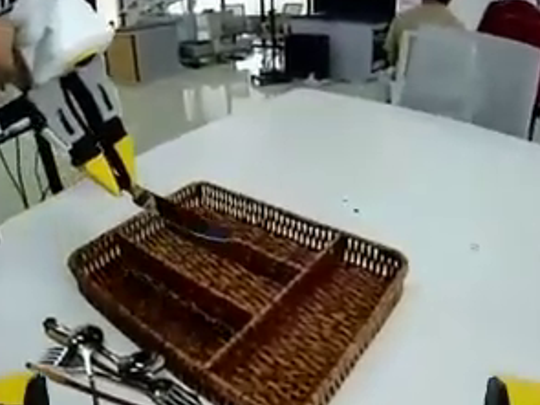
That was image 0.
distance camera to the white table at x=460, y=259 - 50.1 centimeters
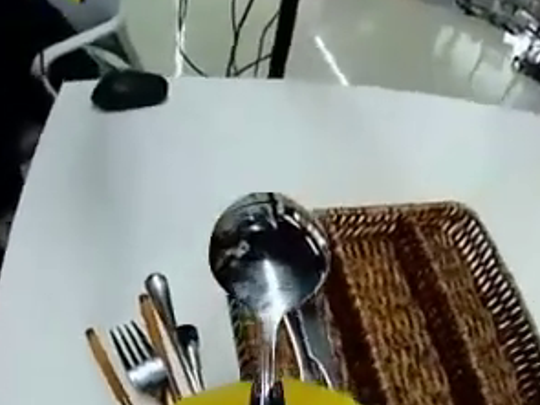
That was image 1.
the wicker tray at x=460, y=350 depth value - 27.4 centimeters
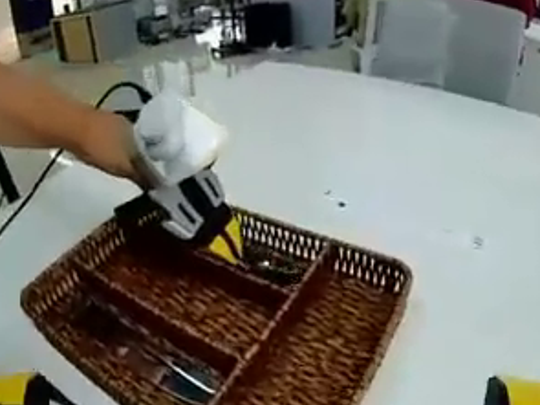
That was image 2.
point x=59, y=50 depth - 466.9 centimeters
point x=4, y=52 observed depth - 517.9 centimeters
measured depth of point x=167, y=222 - 37.1 centimeters
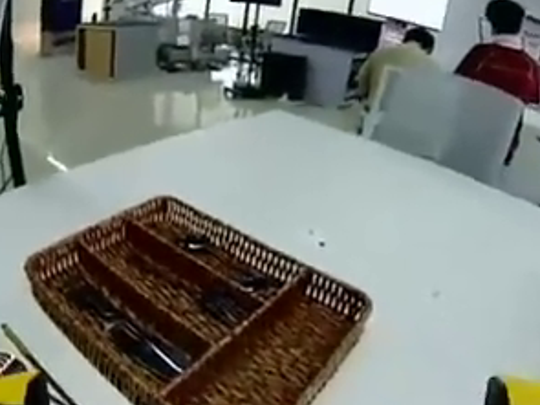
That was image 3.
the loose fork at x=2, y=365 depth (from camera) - 30.9 centimeters
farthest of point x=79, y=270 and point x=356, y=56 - Point x=356, y=56
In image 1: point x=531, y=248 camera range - 43.0 centimeters
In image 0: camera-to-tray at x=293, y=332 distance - 40.3 centimeters
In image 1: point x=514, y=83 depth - 309.2 centimeters
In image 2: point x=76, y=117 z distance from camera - 32.0 centimeters
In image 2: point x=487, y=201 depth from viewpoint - 55.5 centimeters
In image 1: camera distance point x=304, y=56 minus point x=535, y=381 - 228.0 centimeters
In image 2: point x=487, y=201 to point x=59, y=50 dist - 575.5 centimeters
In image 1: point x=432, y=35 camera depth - 336.2 centimeters
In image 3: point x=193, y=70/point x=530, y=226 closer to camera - Point x=530, y=226
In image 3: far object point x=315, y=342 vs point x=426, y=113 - Point x=426, y=113
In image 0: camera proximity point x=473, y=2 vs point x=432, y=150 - Point x=432, y=150
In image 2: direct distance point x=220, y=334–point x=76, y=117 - 25.3 centimeters
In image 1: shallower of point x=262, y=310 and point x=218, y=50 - Point x=262, y=310
